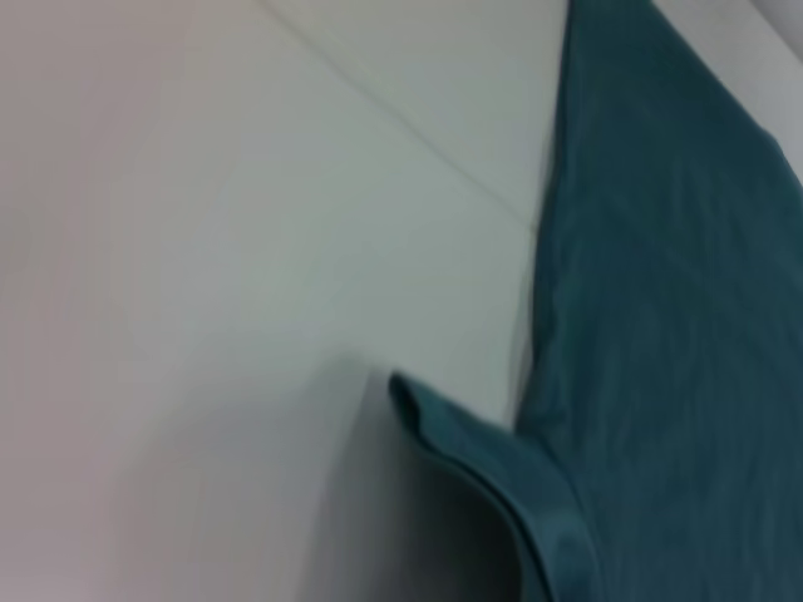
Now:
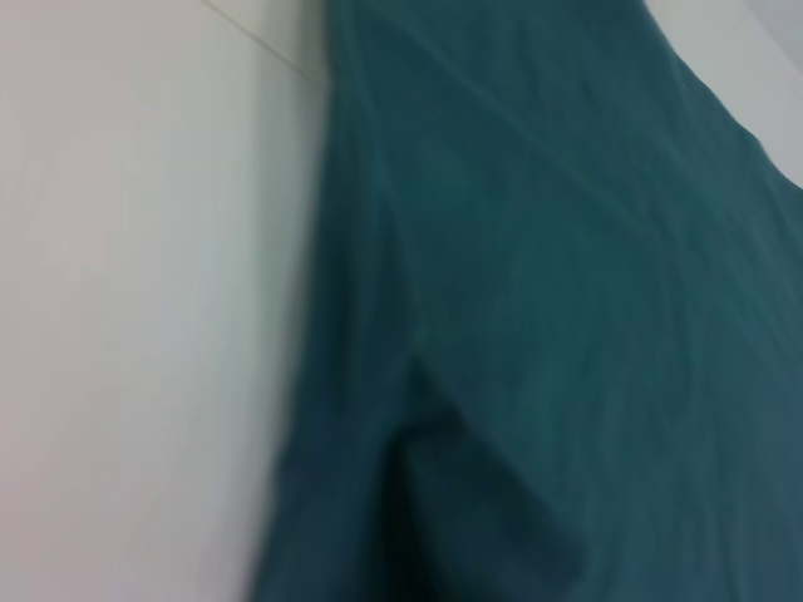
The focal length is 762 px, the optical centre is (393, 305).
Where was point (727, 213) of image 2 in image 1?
out of view
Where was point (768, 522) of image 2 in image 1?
out of view
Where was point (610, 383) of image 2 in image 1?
[764, 483]
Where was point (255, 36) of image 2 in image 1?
[525, 217]
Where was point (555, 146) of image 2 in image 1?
[716, 281]
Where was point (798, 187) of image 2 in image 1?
out of view
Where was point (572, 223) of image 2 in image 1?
[732, 348]
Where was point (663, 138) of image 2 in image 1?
[795, 266]
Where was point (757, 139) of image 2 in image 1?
out of view
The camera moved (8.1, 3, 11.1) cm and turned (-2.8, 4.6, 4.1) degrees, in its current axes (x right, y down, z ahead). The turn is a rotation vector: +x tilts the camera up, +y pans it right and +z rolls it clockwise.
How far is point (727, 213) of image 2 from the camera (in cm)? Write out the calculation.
Match in image 1: out of view, so can't triangulate
Depth by eye ≈ 53.3 cm
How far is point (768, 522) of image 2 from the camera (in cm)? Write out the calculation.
Match in image 1: out of view, so can't triangulate
Depth by eye ≈ 38.5 cm
